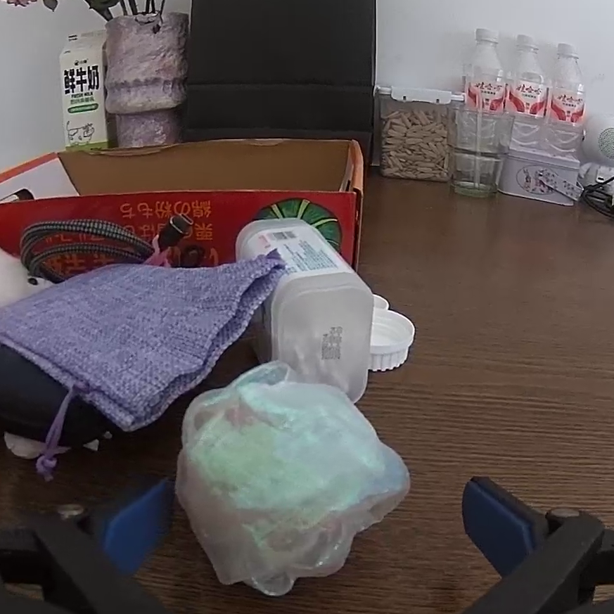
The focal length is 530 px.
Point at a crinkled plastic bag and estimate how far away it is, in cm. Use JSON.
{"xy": [283, 471], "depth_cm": 12.1}
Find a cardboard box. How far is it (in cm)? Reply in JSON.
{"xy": [235, 169], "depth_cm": 51.5}
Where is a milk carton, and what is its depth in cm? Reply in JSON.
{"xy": [83, 55], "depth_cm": 64.5}
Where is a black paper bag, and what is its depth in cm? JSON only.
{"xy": [283, 24], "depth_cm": 59.0}
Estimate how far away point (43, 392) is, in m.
0.173
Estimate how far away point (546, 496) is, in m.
0.191
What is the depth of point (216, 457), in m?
0.124
